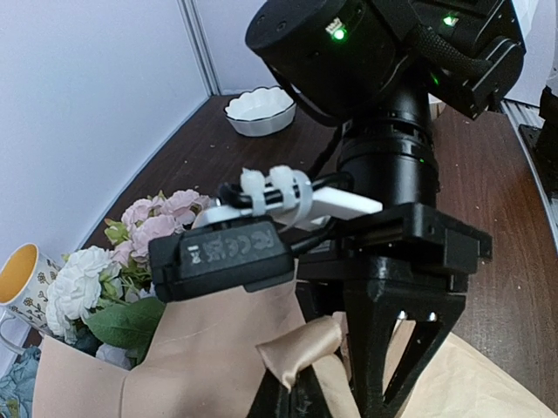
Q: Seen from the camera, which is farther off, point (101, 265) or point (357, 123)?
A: point (101, 265)
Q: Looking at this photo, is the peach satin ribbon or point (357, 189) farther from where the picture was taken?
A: point (357, 189)
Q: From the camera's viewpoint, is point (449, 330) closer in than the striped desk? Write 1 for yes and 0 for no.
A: Not in view.
